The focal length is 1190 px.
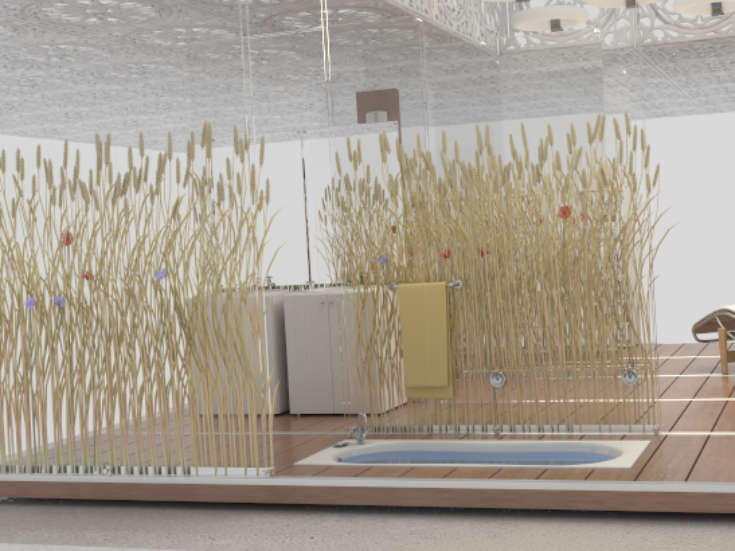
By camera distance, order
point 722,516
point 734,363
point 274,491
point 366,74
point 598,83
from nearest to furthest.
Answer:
point 722,516
point 274,491
point 598,83
point 366,74
point 734,363

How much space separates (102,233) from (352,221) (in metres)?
1.51

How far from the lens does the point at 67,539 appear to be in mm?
5470

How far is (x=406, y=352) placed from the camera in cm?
669

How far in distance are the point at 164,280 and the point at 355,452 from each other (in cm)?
144

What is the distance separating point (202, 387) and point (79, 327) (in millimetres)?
746

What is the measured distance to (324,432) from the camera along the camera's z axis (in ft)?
23.2

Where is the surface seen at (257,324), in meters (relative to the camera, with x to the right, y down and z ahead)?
(-0.53, 0.23, 5.72)

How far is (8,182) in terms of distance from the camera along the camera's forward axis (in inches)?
244

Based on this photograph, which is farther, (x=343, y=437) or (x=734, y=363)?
(x=734, y=363)

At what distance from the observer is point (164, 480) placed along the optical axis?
19.6ft

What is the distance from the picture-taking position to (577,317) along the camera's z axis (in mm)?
6419

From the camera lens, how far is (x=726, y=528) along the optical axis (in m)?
4.91

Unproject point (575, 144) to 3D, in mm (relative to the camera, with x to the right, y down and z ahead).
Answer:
(1122, -706, 6380)

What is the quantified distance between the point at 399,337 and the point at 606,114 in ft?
5.58

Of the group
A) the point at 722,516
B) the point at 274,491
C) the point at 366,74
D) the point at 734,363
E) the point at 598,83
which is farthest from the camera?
the point at 734,363

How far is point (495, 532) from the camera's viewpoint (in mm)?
5096

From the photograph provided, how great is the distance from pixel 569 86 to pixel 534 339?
1384 mm

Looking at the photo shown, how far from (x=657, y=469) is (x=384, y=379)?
191 centimetres

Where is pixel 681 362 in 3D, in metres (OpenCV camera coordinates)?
(2.54, 0.70, 9.57)

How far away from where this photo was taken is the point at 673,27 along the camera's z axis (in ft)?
36.3

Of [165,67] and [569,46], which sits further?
[569,46]

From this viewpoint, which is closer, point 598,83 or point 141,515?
point 141,515
